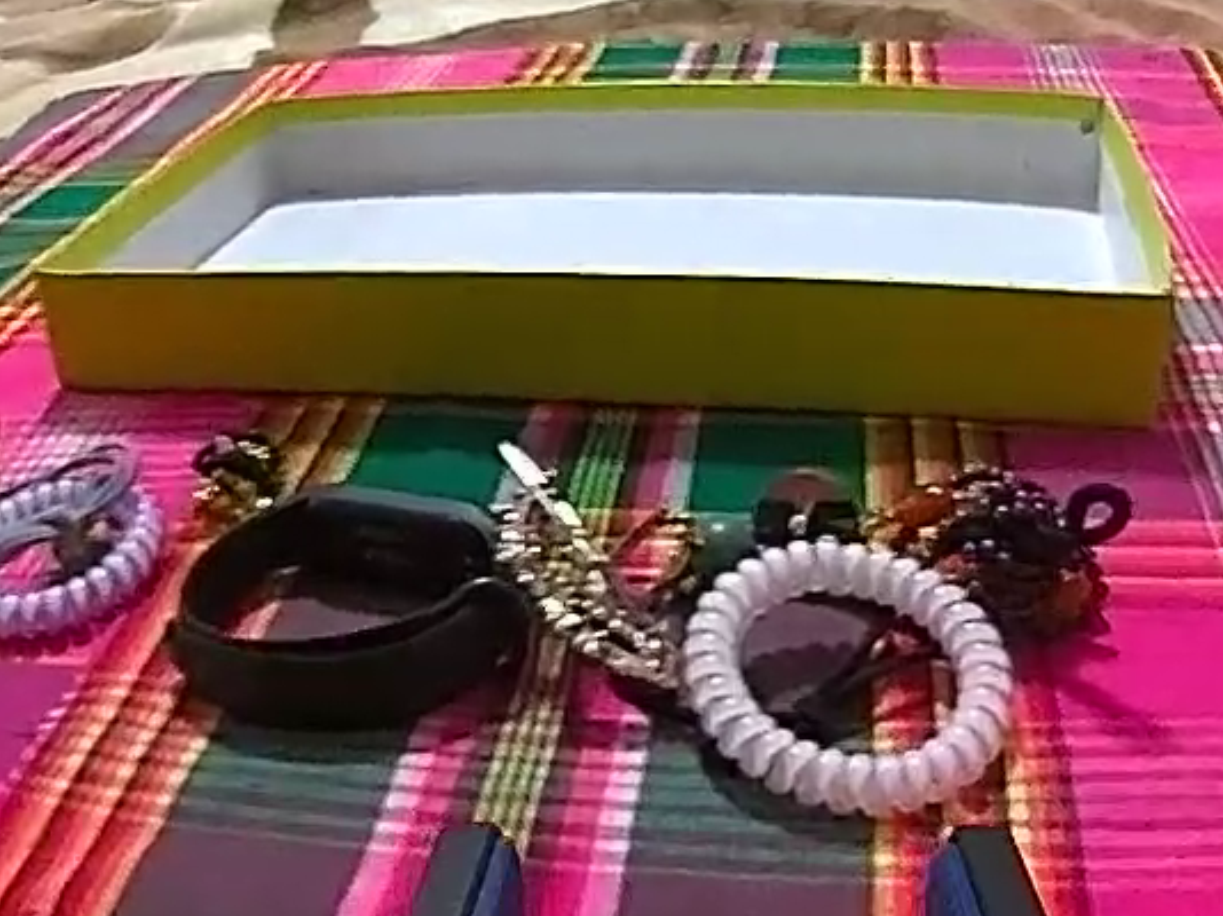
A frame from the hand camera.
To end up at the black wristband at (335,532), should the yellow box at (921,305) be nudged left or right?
left
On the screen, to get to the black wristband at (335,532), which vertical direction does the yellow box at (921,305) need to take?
down
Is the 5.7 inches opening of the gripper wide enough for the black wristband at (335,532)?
yes
